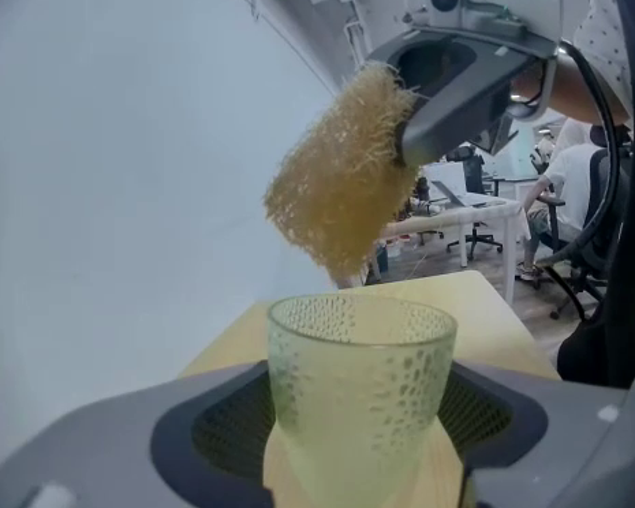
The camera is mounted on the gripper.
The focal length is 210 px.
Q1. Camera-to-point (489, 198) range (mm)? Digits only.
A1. 986

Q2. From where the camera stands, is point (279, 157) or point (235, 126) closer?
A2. point (235, 126)

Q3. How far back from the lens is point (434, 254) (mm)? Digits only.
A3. 2263

